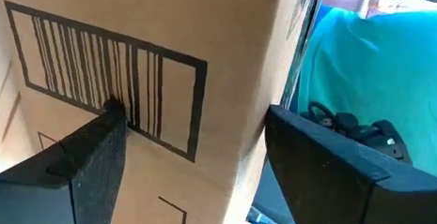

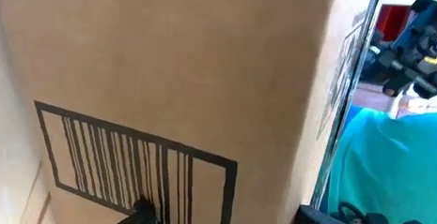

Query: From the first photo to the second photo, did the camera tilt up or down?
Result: Up
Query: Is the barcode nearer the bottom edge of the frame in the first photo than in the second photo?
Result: No
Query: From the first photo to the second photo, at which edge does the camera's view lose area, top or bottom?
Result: Bottom
